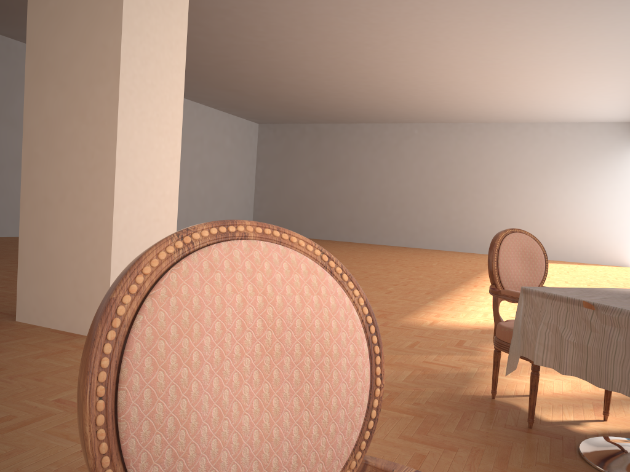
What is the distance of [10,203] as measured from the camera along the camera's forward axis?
11.2 meters

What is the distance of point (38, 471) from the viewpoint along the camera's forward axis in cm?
186

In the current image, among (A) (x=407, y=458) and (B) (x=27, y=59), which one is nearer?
(A) (x=407, y=458)

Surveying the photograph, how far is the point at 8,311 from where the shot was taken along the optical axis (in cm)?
431

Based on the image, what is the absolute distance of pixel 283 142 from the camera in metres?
19.5

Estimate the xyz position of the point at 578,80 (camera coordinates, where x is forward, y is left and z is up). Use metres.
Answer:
(11.23, -5.41, 3.33)

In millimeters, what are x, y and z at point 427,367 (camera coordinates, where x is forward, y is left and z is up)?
(3493, -723, -802)

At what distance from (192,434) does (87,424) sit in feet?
0.35

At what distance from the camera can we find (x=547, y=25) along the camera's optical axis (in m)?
8.26

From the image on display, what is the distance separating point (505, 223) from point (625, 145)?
3799mm

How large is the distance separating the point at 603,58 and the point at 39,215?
965 cm

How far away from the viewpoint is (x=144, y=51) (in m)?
3.72

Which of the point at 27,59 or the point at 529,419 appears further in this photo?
the point at 27,59

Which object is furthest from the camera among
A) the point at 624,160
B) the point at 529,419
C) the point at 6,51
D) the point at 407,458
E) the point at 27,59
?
the point at 624,160

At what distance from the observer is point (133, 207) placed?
148 inches

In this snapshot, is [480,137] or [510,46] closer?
[510,46]

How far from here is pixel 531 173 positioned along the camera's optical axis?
635 inches

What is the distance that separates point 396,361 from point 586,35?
24.4 feet

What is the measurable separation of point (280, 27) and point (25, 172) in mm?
6310

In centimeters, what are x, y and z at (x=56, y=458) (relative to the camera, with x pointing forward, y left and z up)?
(196, 93, -78)

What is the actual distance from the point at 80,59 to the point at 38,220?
1168 millimetres

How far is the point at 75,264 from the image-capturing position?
374 cm

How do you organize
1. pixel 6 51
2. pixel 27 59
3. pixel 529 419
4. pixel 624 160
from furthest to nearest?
1. pixel 624 160
2. pixel 6 51
3. pixel 27 59
4. pixel 529 419
